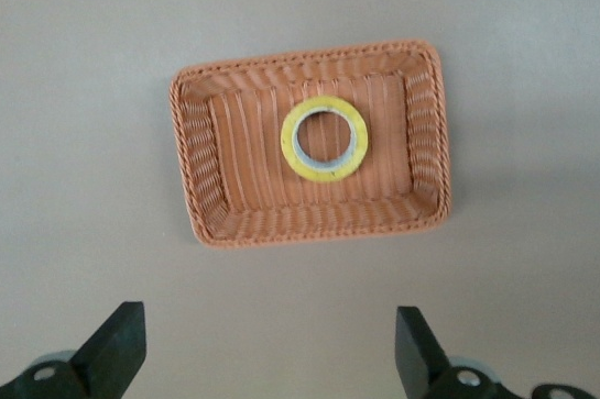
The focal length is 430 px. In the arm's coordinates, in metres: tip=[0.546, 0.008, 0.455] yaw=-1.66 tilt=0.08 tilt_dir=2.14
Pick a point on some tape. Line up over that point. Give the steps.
Tape: pixel (313, 169)
Going straight down, the gripper lands at: (309, 174)
Gap right in the image ≈ 0.005 m
Gap up in the image ≈ 0.007 m
Image right, in the arm's axes = (cos(yaw), sin(yaw)) = (cos(-1.66), sin(-1.66)) = (-0.089, -0.996)
Image up, in the arm's axes = (-sin(yaw), cos(yaw)) = (0.996, -0.089)
Move = gap right * image right + gap up * image up = 0.005 * (-0.089, -0.996) + 0.007 * (0.996, -0.089) = (0.007, -0.006) m
Goal = tip + move = (0.546, 0.008) + (0.007, -0.006) = (0.553, 0.002) m
Length of the move = sqrt(0.007^2 + (-0.006)^2) = 0.009 m
Lined up to begin with (within 0.02 m)? 0.009 < 0.02, so yes
